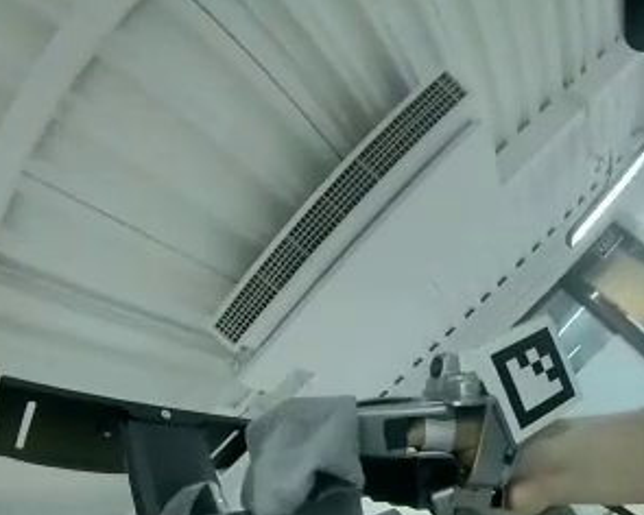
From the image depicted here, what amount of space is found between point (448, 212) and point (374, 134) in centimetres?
57.4

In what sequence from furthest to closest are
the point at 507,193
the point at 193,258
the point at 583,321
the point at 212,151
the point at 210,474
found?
the point at 583,321
the point at 507,193
the point at 193,258
the point at 212,151
the point at 210,474

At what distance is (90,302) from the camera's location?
125.6cm

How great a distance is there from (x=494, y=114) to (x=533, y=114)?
0.419 m

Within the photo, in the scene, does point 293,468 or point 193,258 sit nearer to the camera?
point 293,468

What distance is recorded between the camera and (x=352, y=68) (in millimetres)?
1324

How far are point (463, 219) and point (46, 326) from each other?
6.558 ft

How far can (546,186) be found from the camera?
254.2 cm

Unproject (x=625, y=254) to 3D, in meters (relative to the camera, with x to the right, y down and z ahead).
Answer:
(3.281, -0.255, 2.861)

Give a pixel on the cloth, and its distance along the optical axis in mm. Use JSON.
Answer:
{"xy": [302, 472], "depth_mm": 150}

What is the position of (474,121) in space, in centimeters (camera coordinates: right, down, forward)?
(63.0, -61.2, 135.3)

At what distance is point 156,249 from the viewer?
51.78 inches

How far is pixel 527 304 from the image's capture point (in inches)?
126.07

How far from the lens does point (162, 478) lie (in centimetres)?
18.4

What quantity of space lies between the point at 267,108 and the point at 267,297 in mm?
727

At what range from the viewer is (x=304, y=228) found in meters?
1.306

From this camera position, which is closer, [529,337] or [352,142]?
[529,337]

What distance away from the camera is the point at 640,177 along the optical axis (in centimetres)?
277.5
